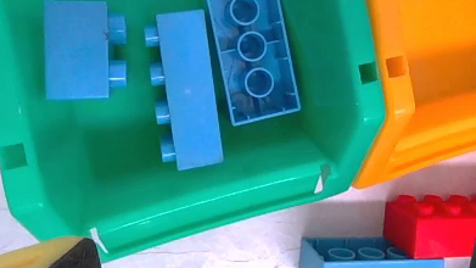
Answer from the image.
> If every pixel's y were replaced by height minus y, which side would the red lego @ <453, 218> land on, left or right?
Right.
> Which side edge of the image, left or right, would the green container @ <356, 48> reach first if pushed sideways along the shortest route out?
Right.
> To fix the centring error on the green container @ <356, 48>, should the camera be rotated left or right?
Right.
